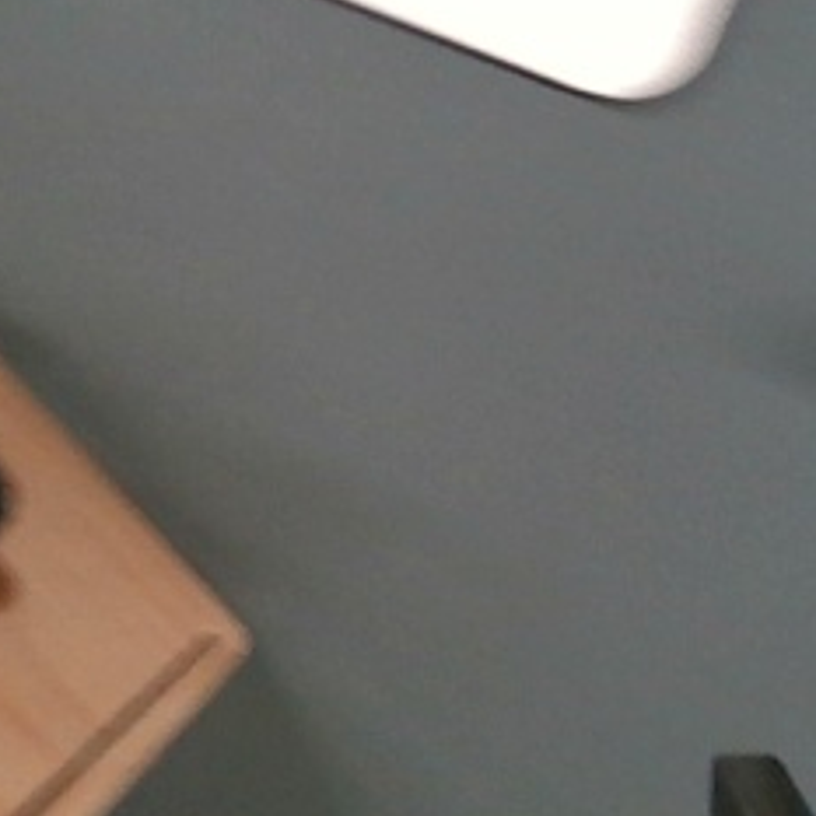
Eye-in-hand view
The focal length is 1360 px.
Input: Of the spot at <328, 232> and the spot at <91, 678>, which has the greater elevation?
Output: The one that's higher is the spot at <91, 678>.
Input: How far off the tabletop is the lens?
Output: The camera is 0.562 meters above the tabletop.
